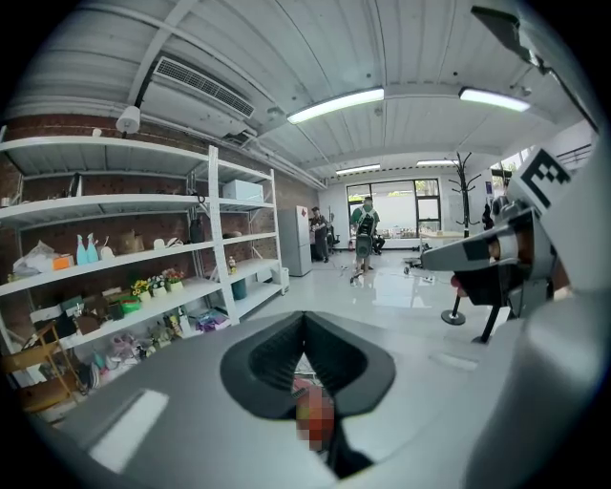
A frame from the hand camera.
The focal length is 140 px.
**Question:** Is the spot at pixel [221, 223] nearer to the point the photo was taken from than the spot at pixel [253, 251]?
**Answer:** yes

**Question:** is the spot at pixel [267, 254] closer than 6 m to the camera
**Answer:** yes

**Question:** The spot at pixel [312, 294] is it farther from camera than the spot at pixel [321, 175]?
**Answer:** no

**Question:** What's the distance from my viewpoint to the spot at pixel [363, 168]?
**Answer:** 3.20 m

